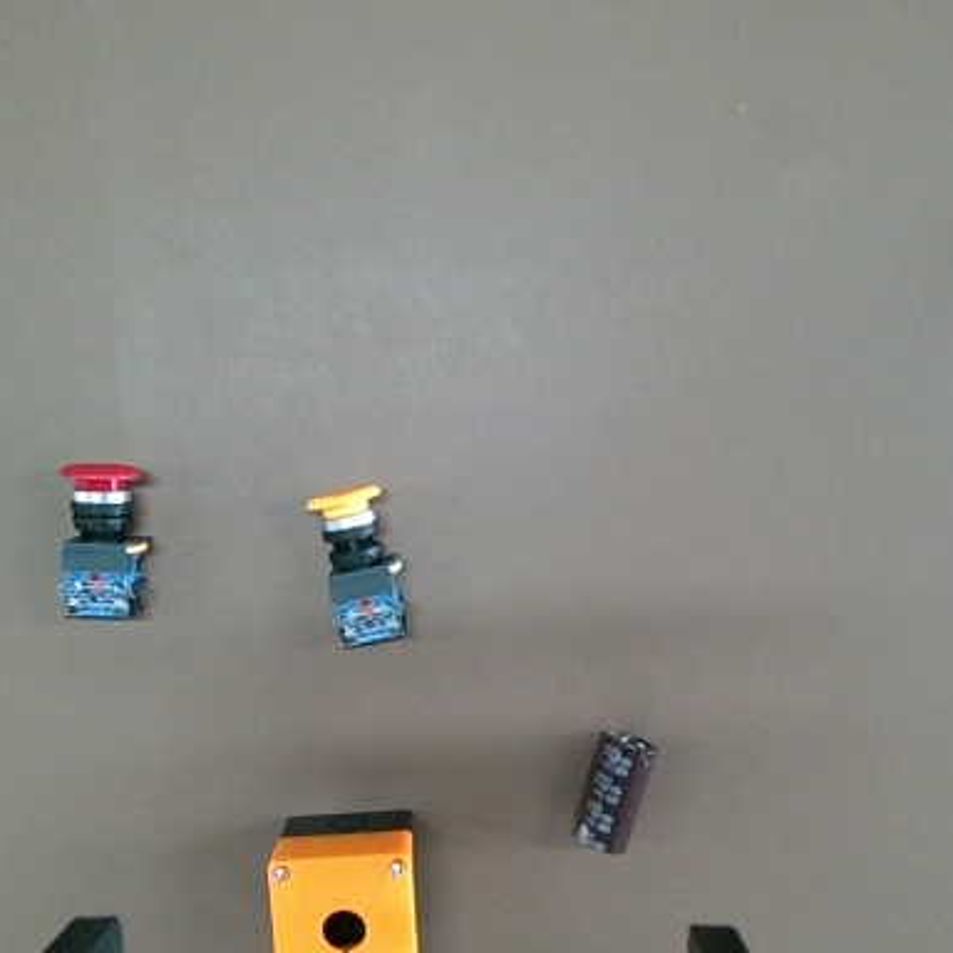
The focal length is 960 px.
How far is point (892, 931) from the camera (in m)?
0.564
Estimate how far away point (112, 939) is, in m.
0.148
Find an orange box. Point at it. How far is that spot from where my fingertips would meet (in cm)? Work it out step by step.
Where the fingertips would meet: pixel (414, 949), depth: about 16.4 cm
Orange box: pixel (341, 869), depth: about 47.7 cm
Ahead = object depth - fingertip depth = 47.7 - 16.4 = 31.3 cm
Right of the fingertips: about -5.7 cm
Down from the fingertips: about 7.5 cm
Distance = sqrt(ahead^2 + right^2 + down^2) = sqrt(31.3^2 + (-5.7)^2 + 7.5^2) = 32.7 cm
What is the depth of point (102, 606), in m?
0.487
